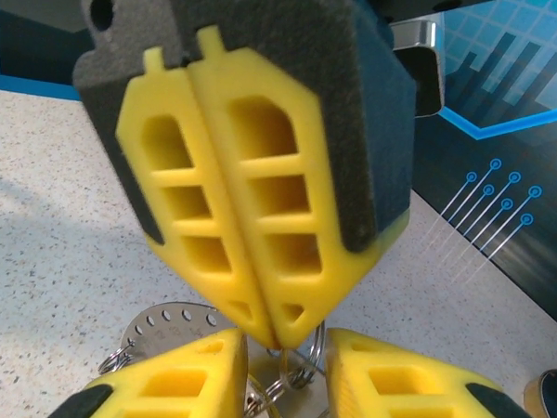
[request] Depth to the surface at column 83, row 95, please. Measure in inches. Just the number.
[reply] 2.5
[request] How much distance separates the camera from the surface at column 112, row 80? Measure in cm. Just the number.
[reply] 6.0
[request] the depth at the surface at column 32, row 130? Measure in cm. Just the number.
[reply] 41.9
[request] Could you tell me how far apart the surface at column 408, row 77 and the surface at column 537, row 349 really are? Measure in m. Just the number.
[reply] 0.515
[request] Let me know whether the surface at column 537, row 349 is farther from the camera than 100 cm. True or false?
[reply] false
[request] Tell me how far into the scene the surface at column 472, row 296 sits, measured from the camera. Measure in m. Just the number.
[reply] 0.482
